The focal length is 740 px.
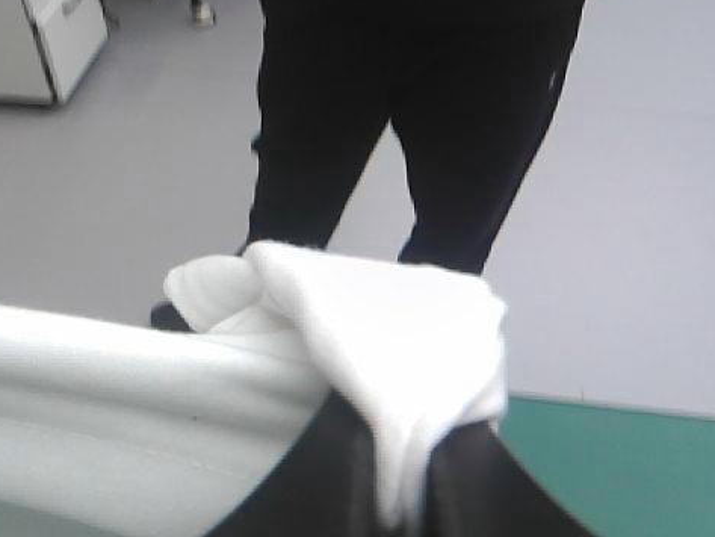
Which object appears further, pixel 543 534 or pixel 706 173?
pixel 706 173

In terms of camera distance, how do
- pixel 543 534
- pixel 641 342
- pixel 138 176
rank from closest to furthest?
pixel 543 534 < pixel 641 342 < pixel 138 176

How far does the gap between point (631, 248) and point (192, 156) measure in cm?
98.4

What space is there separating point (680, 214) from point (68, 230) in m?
1.29

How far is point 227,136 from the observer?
1.77m

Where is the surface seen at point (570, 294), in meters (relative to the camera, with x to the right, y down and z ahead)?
(0.412, 0.050, 1.439)

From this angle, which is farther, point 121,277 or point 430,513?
point 121,277

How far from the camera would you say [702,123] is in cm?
187.6

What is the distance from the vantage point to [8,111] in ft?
5.96

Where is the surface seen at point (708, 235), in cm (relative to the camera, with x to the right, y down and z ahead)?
(74.5, -7.1, 156.7)

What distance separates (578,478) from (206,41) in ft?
6.20

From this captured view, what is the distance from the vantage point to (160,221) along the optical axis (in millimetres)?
1547

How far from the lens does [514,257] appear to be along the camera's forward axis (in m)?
1.50

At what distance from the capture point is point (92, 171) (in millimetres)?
1660

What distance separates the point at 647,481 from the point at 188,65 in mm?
1785

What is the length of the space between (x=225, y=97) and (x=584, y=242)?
964mm

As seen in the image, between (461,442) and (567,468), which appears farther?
(567,468)

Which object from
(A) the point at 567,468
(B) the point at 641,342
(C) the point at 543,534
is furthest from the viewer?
(B) the point at 641,342

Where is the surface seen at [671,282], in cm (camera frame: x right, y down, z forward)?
(62.2, 2.7, 146.8)

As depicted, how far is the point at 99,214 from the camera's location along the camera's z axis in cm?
155.7

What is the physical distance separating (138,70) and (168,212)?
613mm

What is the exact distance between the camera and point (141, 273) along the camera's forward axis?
4.718ft

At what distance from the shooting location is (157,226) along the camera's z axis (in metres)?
1.53
